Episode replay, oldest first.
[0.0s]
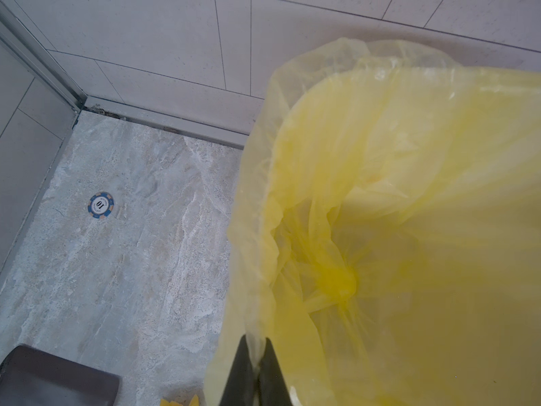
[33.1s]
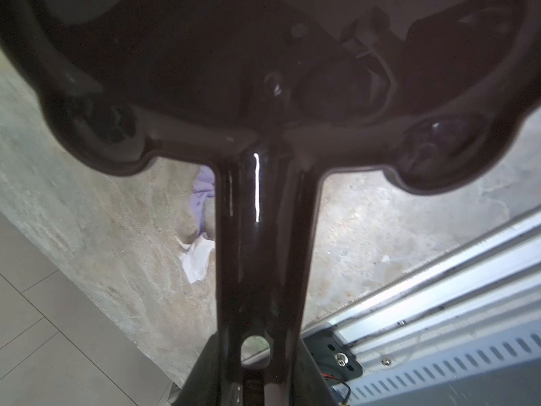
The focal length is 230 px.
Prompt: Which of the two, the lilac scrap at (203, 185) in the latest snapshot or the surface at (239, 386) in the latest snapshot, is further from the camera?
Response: The lilac scrap at (203, 185) in the latest snapshot

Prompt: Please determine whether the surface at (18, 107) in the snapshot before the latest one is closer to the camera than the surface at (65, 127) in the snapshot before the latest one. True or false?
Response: True

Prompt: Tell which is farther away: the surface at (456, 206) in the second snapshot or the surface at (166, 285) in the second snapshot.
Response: The surface at (166, 285) in the second snapshot

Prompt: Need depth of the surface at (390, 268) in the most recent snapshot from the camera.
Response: About 24 centimetres

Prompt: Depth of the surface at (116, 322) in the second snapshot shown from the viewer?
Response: About 40 centimetres

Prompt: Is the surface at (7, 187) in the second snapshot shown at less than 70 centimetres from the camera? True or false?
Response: True

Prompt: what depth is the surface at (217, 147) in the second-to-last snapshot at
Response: About 39 centimetres

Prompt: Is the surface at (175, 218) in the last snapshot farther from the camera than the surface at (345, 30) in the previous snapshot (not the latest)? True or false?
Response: True

